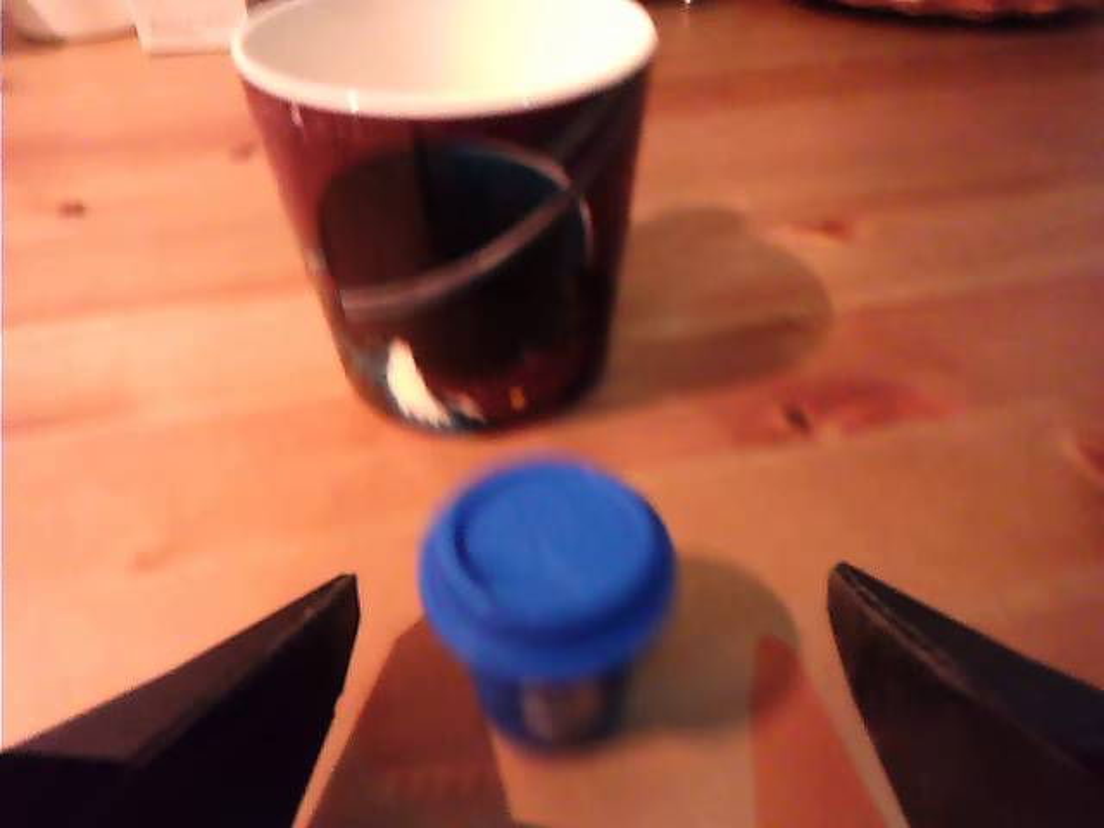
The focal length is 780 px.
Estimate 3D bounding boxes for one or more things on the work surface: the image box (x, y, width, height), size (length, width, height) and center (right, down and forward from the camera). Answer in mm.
- blue bottle: [419, 461, 255, 286], [33, 31, 44], [0, 34, 120] mm

